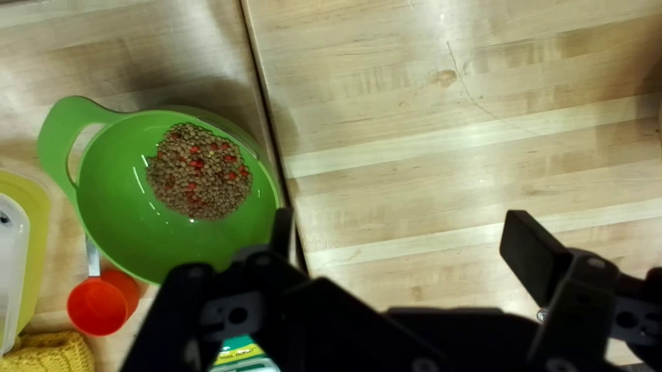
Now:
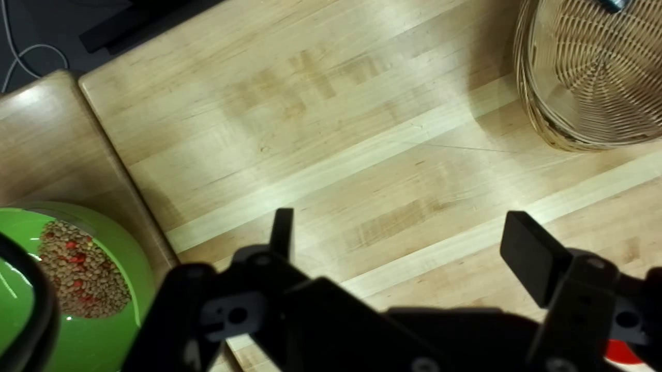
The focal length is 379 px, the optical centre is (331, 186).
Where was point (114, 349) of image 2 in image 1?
[218, 251]
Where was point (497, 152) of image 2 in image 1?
[597, 159]
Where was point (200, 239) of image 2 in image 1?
[314, 171]
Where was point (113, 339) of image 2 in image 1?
[215, 242]
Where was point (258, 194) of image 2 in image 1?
[381, 143]
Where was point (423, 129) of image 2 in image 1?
[548, 123]
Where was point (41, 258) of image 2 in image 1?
[159, 154]
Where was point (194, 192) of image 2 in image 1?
[323, 127]
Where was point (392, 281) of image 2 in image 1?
[465, 244]
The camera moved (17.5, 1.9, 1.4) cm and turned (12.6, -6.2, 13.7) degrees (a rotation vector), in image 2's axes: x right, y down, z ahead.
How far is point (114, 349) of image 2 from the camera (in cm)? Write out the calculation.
In image 1: (218, 251)
Lens distortion: small
Without the rotation = (218, 251) rotated by (-12.6, 6.2, -13.7) degrees = (284, 360)
Disparity in x = 284 − 114 = 170 px
Pixels from centre = 284 − 331 = -47 px
Depth = (focal length × move right − pixels from centre × move ahead) / disparity = (379 × 17.5 − (-47) × 1.4) / 170 = (6632.5 − (-65.8)) / 170 = 6698.3 / 170 = 39.4 cm
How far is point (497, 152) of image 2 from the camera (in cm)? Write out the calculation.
In image 1: (597, 159)
Lens distortion: small
Without the rotation = (597, 159) rotated by (-12.6, 6.2, -13.7) degrees = (655, 171)
Disparity in x = 655 − 497 = 158 px
Pixels from centre = 655 − 331 = 324 px
Depth = (focal length × move right − pixels from centre × move ahead) / disparity = (379 × 17.5 − 324 × 1.4) / 158 = (6632.5 − 453.6) / 158 = 6178.9 / 158 = 39.1 cm
